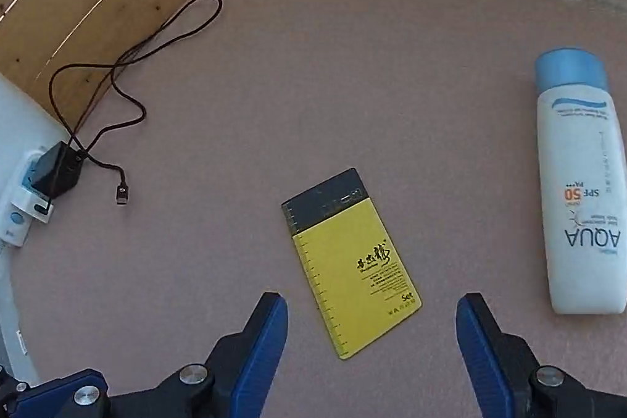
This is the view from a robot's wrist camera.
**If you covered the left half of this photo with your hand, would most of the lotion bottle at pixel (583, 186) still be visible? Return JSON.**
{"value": "yes"}

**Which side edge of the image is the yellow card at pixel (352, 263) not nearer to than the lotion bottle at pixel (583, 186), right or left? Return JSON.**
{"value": "right"}

